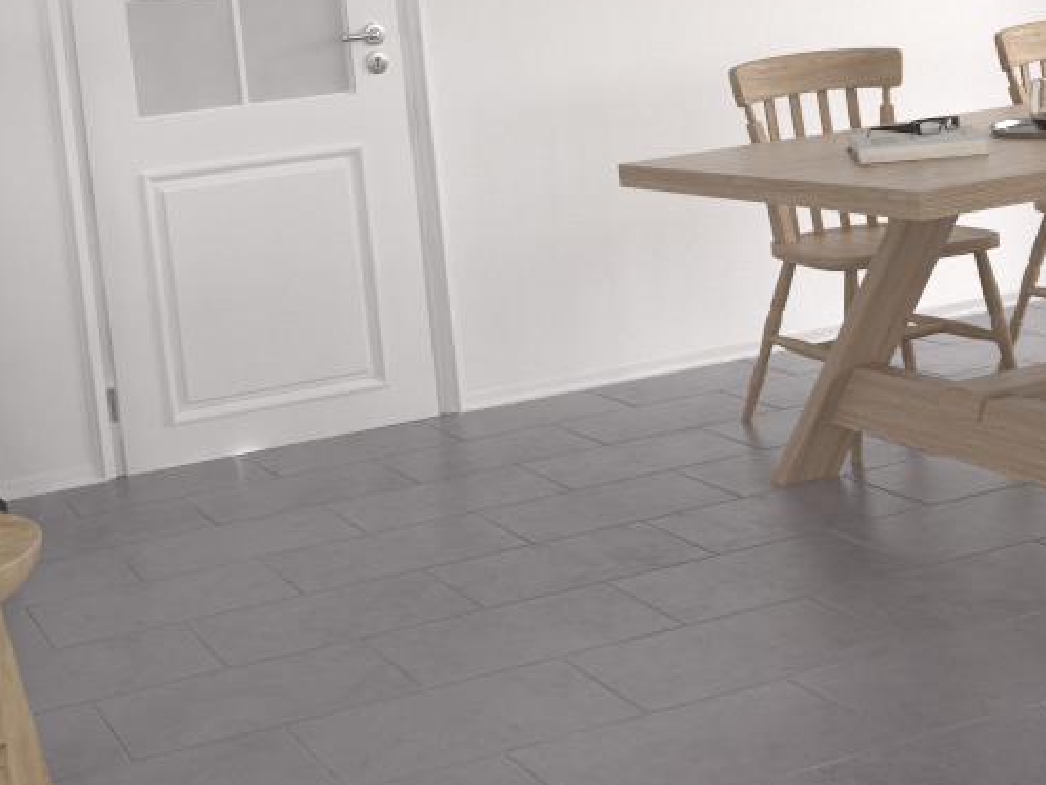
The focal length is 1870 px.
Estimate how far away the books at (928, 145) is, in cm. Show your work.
Endpoints: (849, 149), (990, 137)
Physical size ≈ 27.2 cm
Apparent size = sqrt((990 - 849)^2 + (149 - 137)^2) = 142 px
Depth = focal length * physical size / apparent size = 1870 * 27.2 / 142 = 358.2 cm
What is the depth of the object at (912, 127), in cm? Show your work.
Endpoints: (866, 136), (959, 121)
Physical size ≈ 18.0 cm
Apparent size = sqrt((959 - 866)^2 + (136 - 121)^2) = 94 px
Depth = focal length * physical size / apparent size = 1870 * 18.0 / 94 = 358.1 cm
